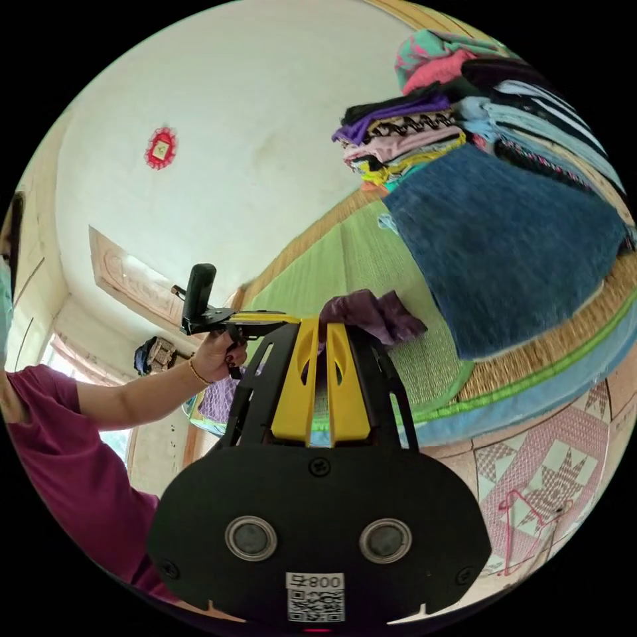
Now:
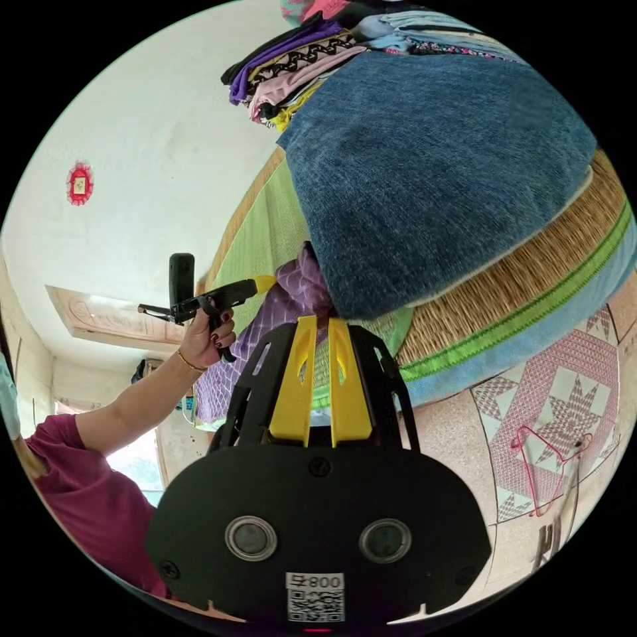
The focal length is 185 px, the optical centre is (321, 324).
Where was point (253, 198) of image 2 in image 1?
[323, 231]
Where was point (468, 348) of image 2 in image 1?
[506, 391]
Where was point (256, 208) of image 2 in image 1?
[328, 241]
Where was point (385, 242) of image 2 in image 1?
[486, 319]
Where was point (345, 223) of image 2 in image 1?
[465, 302]
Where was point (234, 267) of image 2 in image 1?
[292, 287]
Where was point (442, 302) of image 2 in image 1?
[493, 362]
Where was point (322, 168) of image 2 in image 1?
[443, 253]
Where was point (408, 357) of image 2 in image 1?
[466, 393]
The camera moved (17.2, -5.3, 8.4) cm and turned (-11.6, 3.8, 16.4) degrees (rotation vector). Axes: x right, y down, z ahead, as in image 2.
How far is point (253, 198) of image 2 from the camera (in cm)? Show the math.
In image 1: (323, 231)
Lens distortion: too large to triangulate
Depth by eye: about 107.1 cm
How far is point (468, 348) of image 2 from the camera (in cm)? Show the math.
In image 1: (506, 391)
Lens distortion: too large to triangulate
Depth by eye: about 18.1 cm
